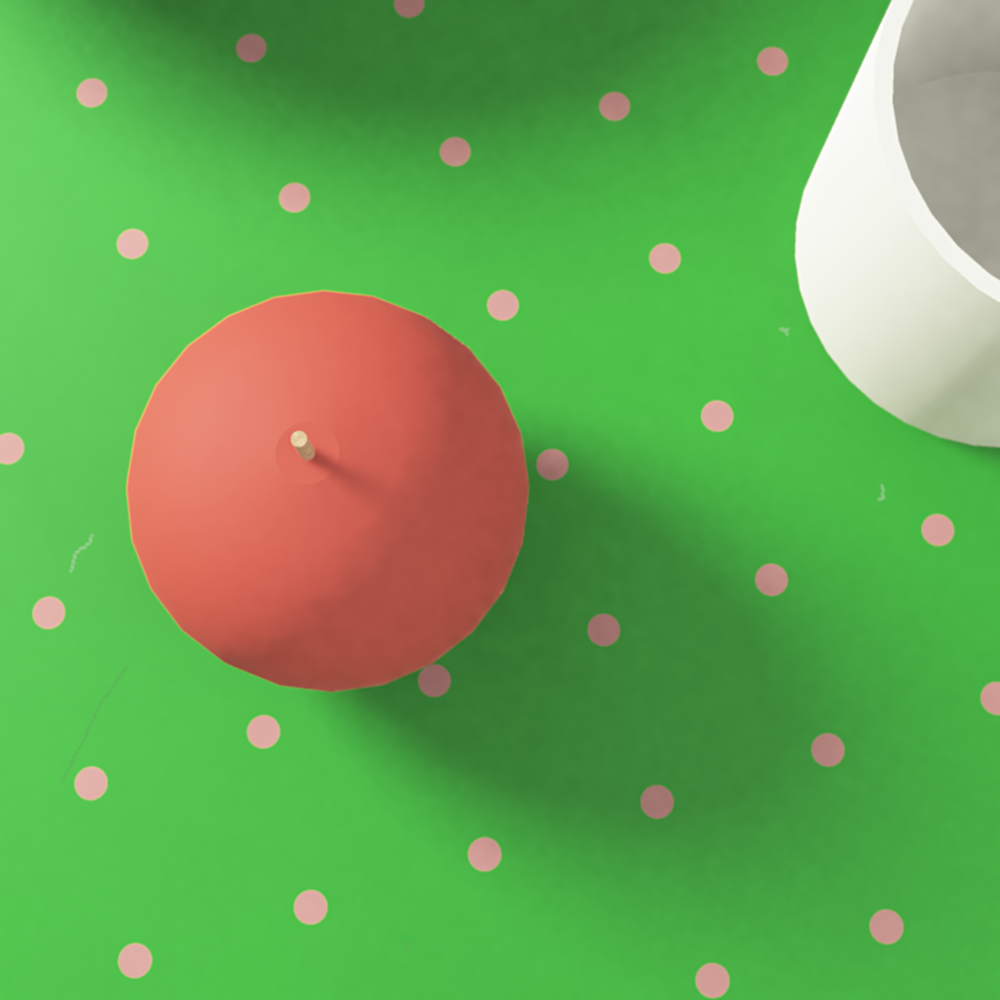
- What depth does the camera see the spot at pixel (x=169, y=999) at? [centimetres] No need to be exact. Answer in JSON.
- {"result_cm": 31}
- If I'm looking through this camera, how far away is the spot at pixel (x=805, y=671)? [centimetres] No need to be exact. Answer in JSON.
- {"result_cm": 32}
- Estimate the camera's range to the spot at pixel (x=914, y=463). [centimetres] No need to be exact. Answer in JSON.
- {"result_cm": 33}
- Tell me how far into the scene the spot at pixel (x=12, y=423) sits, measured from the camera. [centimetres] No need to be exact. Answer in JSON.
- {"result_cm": 33}
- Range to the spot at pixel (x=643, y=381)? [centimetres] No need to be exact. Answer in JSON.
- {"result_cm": 33}
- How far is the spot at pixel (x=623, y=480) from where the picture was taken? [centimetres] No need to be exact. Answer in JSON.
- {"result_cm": 33}
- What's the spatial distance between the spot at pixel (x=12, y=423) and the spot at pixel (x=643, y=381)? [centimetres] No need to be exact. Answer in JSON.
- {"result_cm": 13}
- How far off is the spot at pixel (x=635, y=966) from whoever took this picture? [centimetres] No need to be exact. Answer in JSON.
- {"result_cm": 31}
